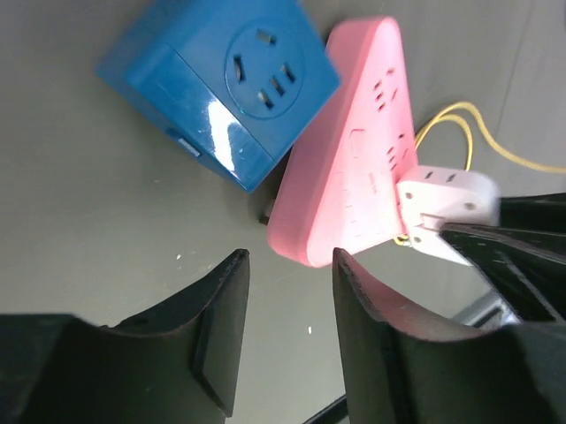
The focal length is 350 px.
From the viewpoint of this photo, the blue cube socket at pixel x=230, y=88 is 112 millimeters away.
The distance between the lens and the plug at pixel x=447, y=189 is 193 millimeters.
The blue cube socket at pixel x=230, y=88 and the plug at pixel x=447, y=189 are 138 millimeters apart.
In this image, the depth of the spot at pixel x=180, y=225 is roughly 185 millimeters.
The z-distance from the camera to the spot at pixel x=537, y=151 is 433 millimeters.
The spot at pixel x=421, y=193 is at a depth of 209 millimeters.
